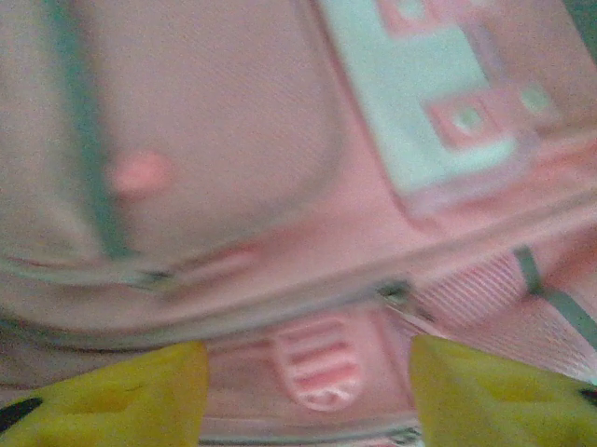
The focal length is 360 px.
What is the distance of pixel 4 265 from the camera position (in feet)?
0.406

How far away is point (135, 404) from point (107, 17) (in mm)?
151

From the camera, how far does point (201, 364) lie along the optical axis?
0.091 m

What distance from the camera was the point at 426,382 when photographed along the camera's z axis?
0.082 m

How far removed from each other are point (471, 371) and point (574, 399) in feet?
0.053

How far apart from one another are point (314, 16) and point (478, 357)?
0.487ft

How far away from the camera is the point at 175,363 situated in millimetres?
78

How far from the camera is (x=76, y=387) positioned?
68 mm

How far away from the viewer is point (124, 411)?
2.41 inches

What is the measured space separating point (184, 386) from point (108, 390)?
15 mm

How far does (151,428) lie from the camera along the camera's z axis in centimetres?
6.3

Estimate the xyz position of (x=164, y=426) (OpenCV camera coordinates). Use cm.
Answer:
(-2.6, 3.9, 6.9)

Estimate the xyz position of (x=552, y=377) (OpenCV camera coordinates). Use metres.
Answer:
(0.048, 0.029, 0.068)

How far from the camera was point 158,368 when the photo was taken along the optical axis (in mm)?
76

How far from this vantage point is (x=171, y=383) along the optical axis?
72 millimetres

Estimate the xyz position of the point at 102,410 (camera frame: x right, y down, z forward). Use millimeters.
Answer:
(-39, 37, 71)
